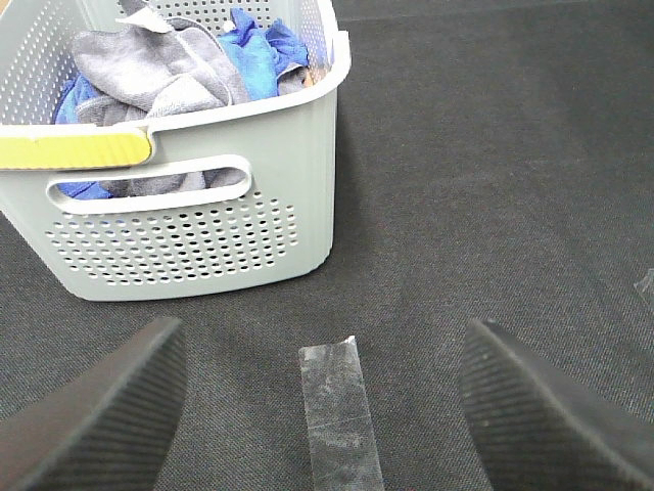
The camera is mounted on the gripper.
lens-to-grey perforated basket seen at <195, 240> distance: 36.1 cm
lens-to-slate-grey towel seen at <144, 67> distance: 44.3 cm
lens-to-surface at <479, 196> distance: 49.1 cm
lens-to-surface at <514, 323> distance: 40.1 cm
